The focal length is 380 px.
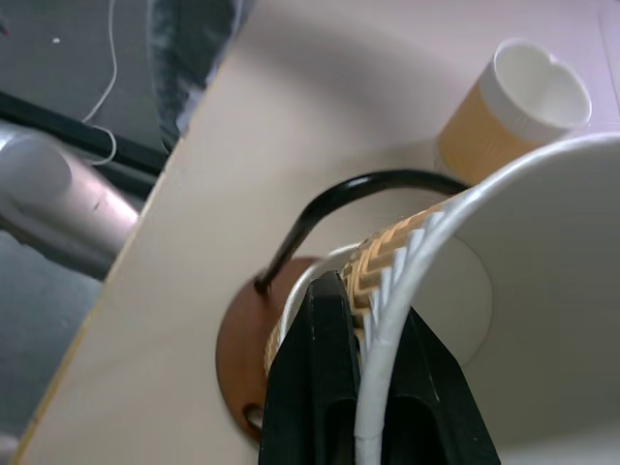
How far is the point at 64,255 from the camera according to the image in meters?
0.37

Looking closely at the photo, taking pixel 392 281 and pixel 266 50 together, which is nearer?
pixel 392 281

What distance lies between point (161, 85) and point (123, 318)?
2.367ft

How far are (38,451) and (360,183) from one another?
18.3 cm

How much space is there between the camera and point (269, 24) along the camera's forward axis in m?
0.32

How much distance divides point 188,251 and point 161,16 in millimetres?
617

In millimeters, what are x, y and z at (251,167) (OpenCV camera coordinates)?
(-38, -46, 261)

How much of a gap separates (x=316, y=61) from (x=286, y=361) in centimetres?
30.3

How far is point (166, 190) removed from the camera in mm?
237

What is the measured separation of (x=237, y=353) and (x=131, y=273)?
74 millimetres

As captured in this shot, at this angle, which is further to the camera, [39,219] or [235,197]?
[39,219]

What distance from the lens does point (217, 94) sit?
277 millimetres

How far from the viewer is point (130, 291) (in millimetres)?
207

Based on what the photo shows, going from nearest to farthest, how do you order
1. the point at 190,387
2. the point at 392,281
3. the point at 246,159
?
the point at 392,281 → the point at 190,387 → the point at 246,159

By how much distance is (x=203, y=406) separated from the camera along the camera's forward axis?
7.64 inches

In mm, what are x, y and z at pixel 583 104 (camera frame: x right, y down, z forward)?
(178, -84, 245)

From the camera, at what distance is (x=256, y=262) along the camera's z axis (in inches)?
9.25

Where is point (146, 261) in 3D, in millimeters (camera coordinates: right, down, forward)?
(-91, 15, 216)

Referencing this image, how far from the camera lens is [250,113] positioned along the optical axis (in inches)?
10.96

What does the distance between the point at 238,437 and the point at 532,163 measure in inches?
7.48

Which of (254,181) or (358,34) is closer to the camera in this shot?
(254,181)

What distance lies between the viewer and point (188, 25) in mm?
658

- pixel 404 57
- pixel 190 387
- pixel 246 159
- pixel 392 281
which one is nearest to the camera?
pixel 392 281
